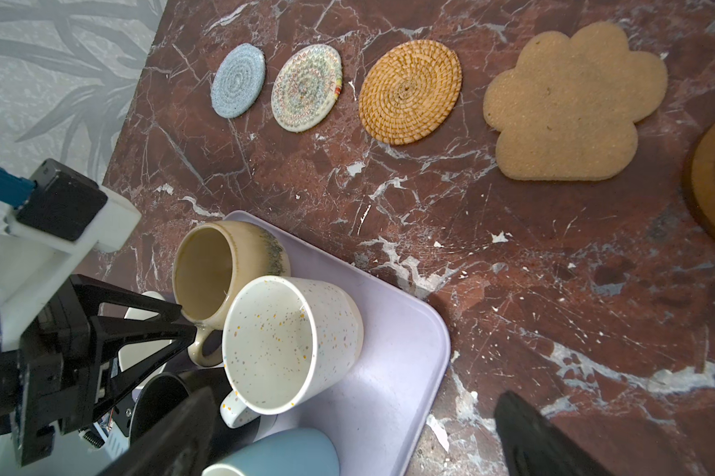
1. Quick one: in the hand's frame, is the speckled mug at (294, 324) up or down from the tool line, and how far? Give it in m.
0.119 m down
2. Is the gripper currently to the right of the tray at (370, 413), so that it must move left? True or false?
false
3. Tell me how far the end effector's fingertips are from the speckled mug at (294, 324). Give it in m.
0.213 m
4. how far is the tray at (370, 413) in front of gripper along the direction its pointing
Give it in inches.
4.0 in
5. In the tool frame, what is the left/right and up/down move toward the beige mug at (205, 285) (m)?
0.146 m to the left / 0.084 m down
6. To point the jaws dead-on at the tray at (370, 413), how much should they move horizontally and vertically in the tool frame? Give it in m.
0.021 m to the right / 0.158 m down
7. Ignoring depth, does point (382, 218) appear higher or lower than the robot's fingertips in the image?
higher
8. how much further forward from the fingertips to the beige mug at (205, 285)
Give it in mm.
184 mm
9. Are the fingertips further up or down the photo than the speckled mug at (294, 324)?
down
